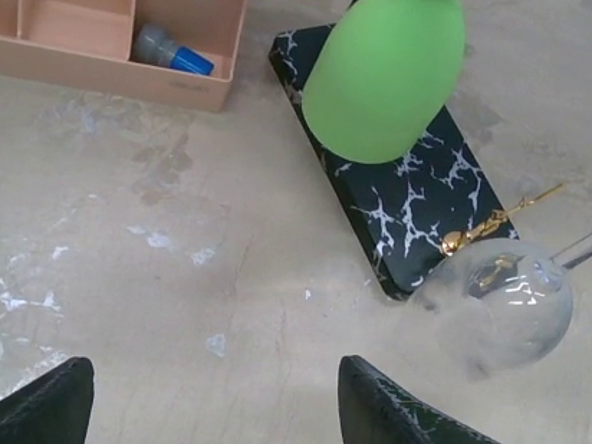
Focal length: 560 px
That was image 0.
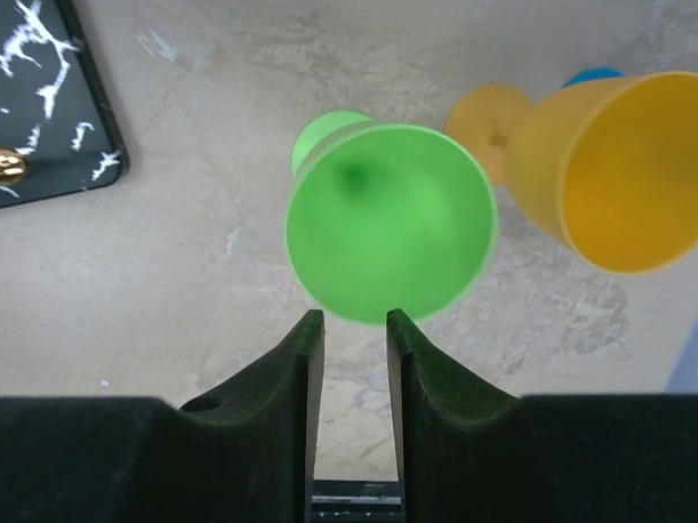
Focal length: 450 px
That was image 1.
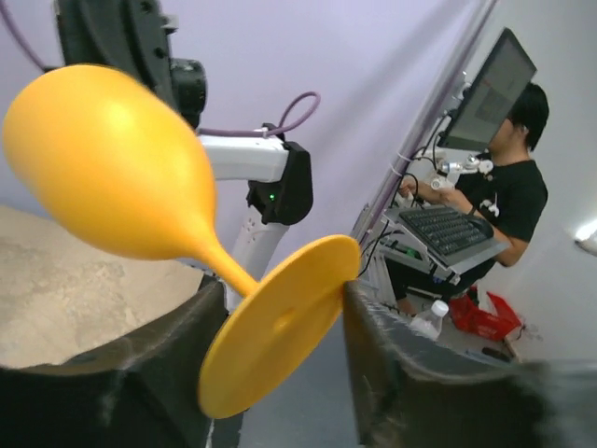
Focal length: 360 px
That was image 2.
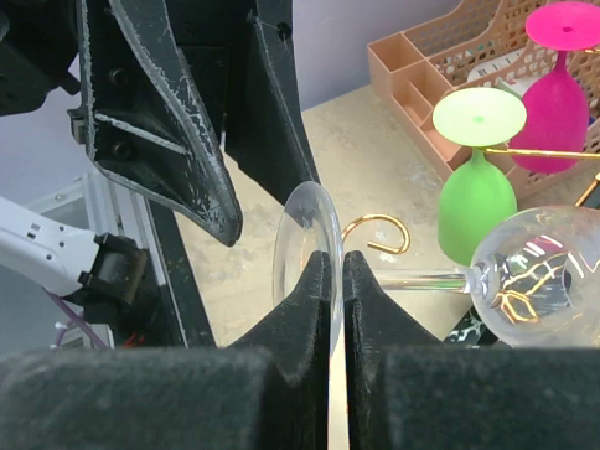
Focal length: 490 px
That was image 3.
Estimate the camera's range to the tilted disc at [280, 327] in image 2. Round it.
The tilted disc at [280, 327] in image 2 sits about 12 centimetres away.
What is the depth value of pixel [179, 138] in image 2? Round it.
16 centimetres or so.
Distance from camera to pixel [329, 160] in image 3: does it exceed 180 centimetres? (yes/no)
No.
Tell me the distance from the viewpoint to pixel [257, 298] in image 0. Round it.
Pixel [257, 298] in image 0 sits about 43 centimetres away.
